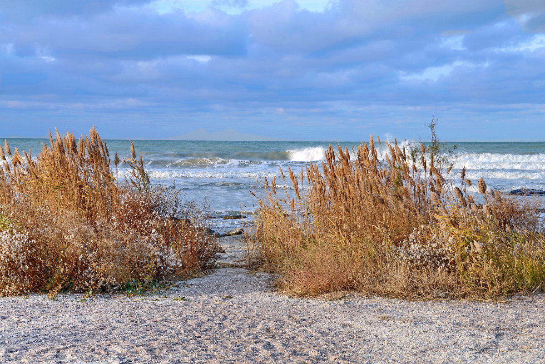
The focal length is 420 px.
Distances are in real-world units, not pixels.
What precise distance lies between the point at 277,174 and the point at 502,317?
19.8 metres

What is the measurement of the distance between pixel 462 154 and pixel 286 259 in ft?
120

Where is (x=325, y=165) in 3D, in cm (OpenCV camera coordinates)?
(72, -23, 575)

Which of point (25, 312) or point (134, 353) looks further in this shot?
point (25, 312)

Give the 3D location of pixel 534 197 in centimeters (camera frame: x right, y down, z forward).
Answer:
(480, 29, 775)

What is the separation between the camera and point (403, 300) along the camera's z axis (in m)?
4.35

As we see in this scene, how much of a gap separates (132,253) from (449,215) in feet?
11.7

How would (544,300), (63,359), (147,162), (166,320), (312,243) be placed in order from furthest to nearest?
(147,162), (312,243), (544,300), (166,320), (63,359)

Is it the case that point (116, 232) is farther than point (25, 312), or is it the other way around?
point (116, 232)

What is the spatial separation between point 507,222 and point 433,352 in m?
4.24

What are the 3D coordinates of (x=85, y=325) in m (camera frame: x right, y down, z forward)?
(-1.56, 1.19, 3.52)

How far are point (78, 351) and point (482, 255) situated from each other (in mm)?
3990

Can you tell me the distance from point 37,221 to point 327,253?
3506 mm

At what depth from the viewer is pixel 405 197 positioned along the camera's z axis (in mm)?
5102

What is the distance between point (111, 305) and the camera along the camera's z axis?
4188mm

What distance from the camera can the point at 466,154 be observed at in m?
38.6

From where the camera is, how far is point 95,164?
668cm

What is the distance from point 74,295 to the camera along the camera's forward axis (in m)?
4.50

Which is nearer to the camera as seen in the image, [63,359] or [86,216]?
[63,359]

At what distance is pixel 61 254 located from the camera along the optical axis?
14.9 feet

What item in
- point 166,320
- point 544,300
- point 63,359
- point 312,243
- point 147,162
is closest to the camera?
point 63,359

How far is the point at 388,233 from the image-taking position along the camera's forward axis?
5066 millimetres

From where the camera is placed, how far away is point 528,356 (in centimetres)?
300
